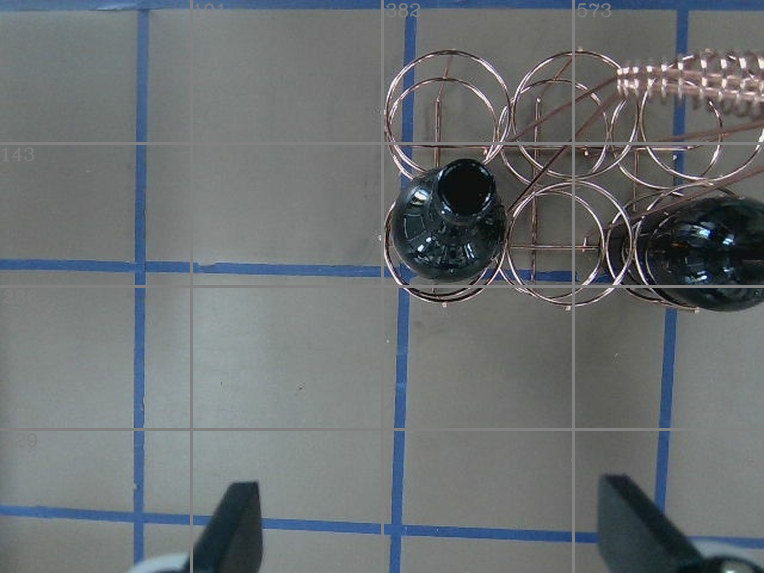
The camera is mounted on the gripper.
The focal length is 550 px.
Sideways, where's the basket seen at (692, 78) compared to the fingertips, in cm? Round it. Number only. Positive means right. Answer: 8
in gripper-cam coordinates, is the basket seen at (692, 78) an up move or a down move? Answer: up
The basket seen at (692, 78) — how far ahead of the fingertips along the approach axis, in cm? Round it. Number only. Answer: 2
